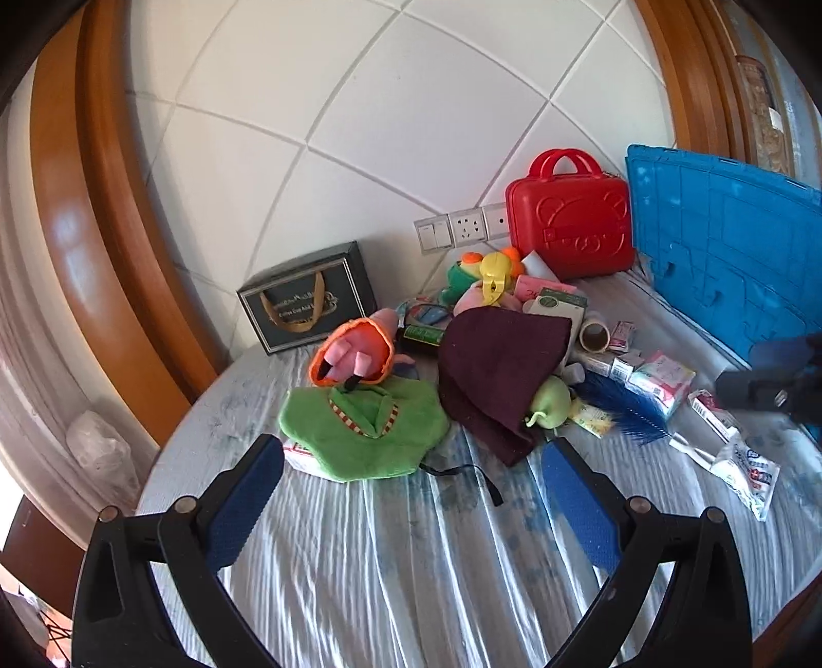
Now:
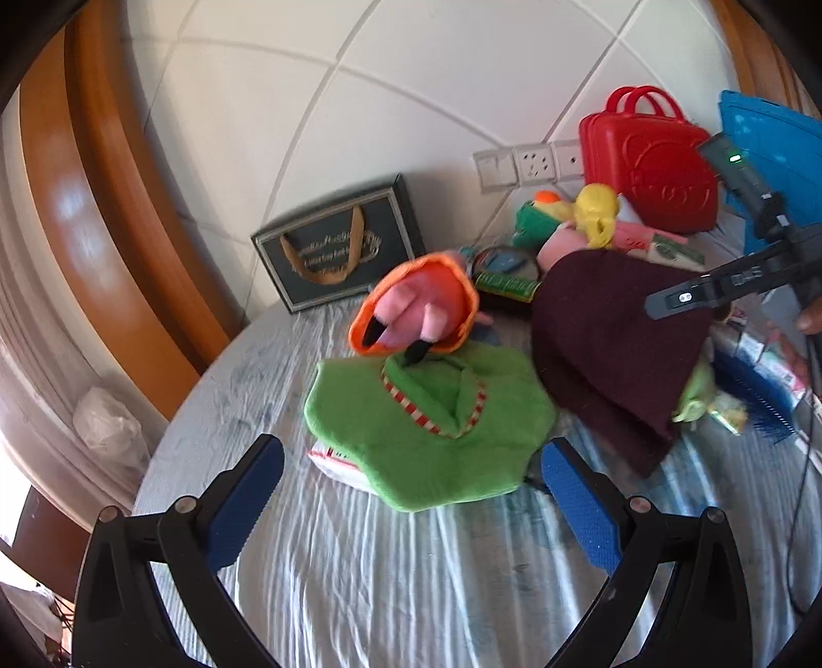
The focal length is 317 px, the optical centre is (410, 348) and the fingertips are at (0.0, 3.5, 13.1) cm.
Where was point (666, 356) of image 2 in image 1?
[521, 382]
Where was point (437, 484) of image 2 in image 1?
[361, 466]
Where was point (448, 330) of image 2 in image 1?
[372, 369]
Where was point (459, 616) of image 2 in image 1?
[373, 553]
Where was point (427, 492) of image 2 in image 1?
[354, 470]
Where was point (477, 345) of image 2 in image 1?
[399, 379]
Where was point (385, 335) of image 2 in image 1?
[331, 372]
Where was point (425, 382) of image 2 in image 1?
[356, 403]
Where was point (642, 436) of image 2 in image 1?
[507, 438]
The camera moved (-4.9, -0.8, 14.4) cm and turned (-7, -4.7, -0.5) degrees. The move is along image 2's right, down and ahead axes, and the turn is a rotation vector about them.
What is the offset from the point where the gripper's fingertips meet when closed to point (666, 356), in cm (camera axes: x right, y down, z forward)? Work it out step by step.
In image 1: (521, 382)
Lens distortion: too large to triangulate
Depth ~ 18.7 cm
Right of the camera ~ 20.1 cm
Down from the camera ~ 0.6 cm
From the fingertips = (right, down, depth) - fingertips = (20.1, 0.6, 18.7) - (0.0, 3.5, 13.1) = (20.1, -2.9, 5.6) cm
Is that point where the fingertips would close? no
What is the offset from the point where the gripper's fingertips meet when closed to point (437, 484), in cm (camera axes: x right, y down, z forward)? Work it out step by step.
In image 1: (361, 466)
Lens distortion: small
With the camera's turn undone = (361, 466) rotated by (7, 4.7, 0.5) degrees = (388, 422)
Shift in y = 422 - 484 = -62 px
Pixels from centre = 422 - 348 = 74 px
Depth = (focal length * move down - pixels from centre * move ahead) / shift = (317 * (-0.8) - 74 * 14.4) / (-62) = (-253.6 - 1065.6) / (-62) = -1319.2 / (-62) = 21.3 cm
Right of the camera ~ 2.0 cm
Down from the camera ~ 9.9 cm
From the fingertips = (right, down, depth) - fingertips = (2.0, 9.9, 21.3) - (0.0, 3.5, 13.1) = (2.0, 6.4, 8.2) cm
Is that point where the fingertips would close? no
